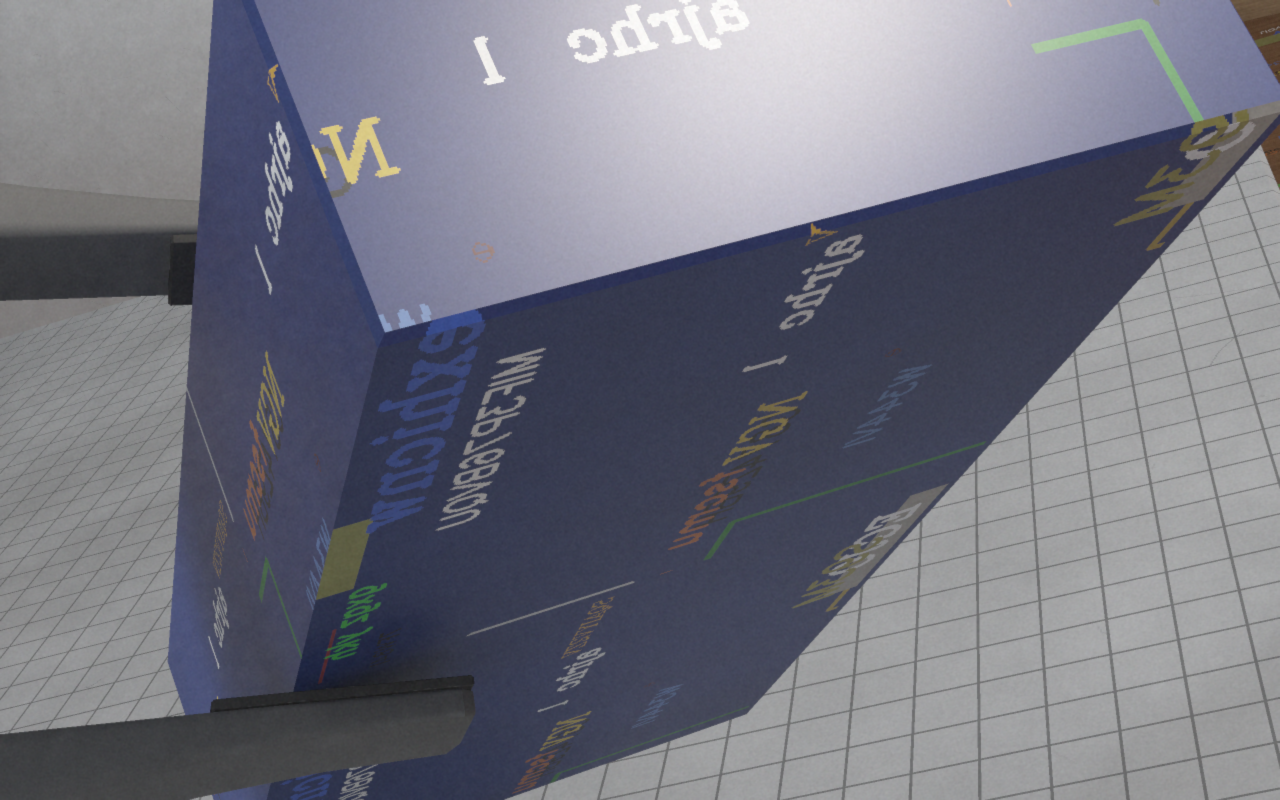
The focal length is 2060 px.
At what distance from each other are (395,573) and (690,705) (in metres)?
0.129

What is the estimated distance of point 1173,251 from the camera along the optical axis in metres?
0.568

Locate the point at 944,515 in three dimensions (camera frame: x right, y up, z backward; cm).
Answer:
(7.0, -2.7, -47.4)

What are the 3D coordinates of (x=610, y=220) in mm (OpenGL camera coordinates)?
(-2, 15, -169)

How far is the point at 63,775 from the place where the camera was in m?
0.225

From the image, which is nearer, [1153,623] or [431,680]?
[431,680]

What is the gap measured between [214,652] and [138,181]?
801mm

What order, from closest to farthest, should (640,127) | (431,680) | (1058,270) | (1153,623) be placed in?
(640,127) < (1058,270) < (431,680) < (1153,623)

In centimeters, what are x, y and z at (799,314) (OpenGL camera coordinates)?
(1.5, 0.8, -19.0)

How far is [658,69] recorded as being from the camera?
0.579 feet

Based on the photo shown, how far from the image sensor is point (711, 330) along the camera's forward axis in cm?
18.4

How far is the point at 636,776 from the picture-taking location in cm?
41.8

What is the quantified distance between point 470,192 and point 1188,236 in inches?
17.35

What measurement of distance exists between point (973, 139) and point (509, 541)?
0.068 meters

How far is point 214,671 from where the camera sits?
11.46 inches

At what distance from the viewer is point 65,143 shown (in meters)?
1.046

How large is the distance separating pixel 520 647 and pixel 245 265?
7.8 cm

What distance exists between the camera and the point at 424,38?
0.565 ft

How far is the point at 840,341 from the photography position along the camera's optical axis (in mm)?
201

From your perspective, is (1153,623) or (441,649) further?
(1153,623)

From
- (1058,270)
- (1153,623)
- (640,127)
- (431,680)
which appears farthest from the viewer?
(1153,623)

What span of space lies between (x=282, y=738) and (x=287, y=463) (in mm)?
43
